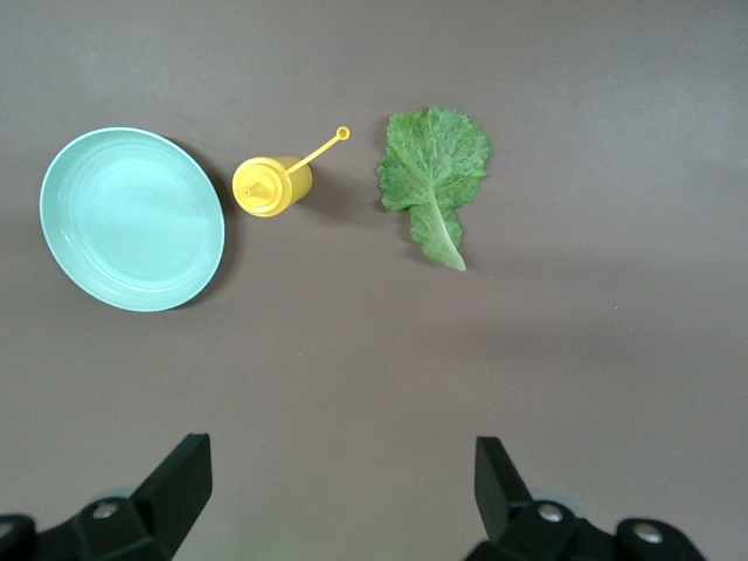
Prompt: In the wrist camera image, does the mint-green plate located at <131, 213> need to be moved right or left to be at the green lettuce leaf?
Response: Right.

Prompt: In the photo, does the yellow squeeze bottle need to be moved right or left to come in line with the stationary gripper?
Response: Right.

